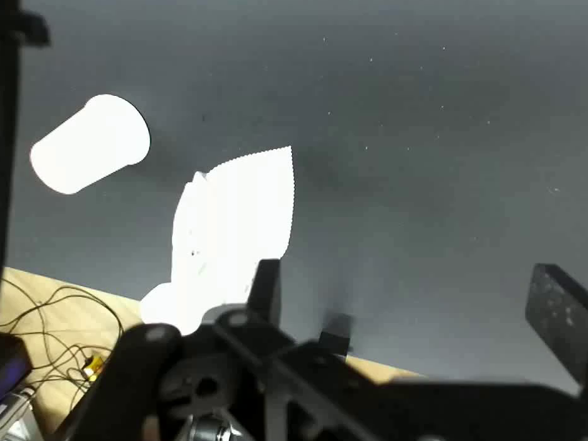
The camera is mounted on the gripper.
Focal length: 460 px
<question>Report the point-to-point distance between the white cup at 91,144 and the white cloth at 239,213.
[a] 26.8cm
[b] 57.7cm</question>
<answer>[a]</answer>
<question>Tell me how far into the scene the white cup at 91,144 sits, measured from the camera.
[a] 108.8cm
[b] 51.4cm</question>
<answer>[b]</answer>
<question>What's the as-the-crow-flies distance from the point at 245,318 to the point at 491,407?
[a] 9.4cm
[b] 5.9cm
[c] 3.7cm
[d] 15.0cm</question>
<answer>[b]</answer>
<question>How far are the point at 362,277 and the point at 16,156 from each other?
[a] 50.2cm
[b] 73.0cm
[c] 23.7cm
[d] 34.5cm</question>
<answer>[a]</answer>
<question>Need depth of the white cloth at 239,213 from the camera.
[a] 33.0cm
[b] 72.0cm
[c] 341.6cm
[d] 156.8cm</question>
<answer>[a]</answer>
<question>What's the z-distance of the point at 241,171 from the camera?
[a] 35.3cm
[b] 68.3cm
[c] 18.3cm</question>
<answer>[a]</answer>
